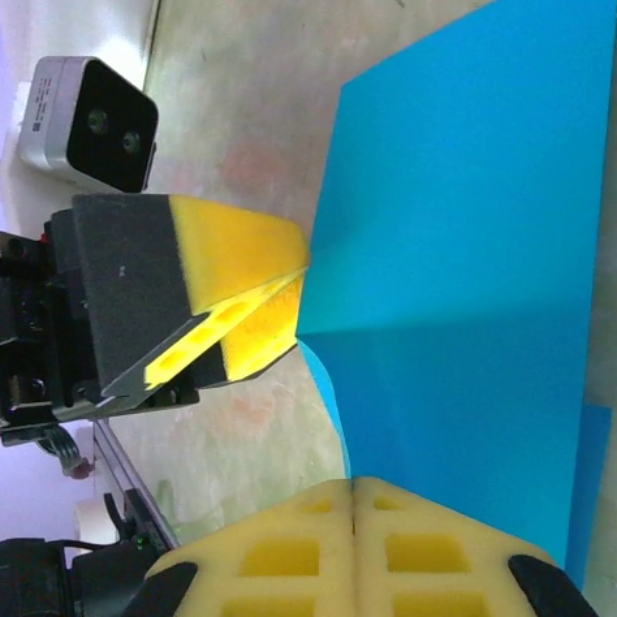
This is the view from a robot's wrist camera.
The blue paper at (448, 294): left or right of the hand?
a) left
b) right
b) right
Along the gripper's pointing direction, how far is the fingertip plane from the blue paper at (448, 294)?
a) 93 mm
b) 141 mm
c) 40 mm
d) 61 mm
d) 61 mm
